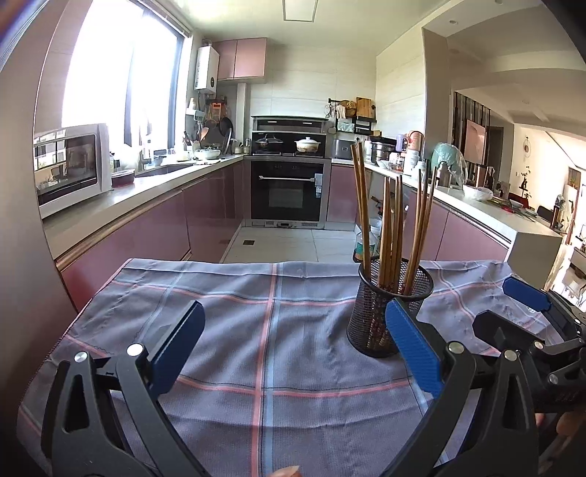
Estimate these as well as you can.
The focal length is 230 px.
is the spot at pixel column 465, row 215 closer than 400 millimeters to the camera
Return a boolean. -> False
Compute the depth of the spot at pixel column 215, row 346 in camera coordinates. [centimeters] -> 23.1 centimeters
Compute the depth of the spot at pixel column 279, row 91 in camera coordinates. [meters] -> 2.386 meters
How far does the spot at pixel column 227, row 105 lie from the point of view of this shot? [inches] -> 94.4 inches
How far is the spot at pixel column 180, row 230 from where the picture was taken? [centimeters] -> 93.8 centimeters
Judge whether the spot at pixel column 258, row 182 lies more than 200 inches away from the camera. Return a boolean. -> False
